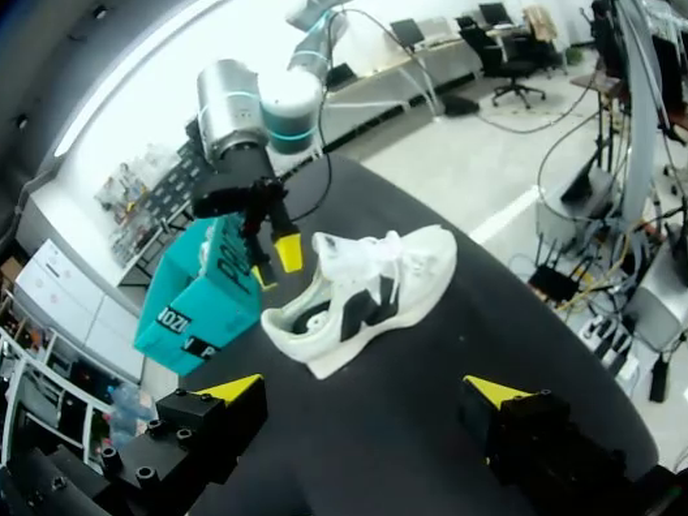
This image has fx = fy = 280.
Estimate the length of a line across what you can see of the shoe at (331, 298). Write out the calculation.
True span ≈ 28.3 cm
Endpoints: (268, 337), (446, 230)
Apparent span = √((446 - 268)² + (337 - 230)²) = 208 px
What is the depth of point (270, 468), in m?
0.31
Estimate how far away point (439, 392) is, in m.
0.30
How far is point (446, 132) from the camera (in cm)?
233.5
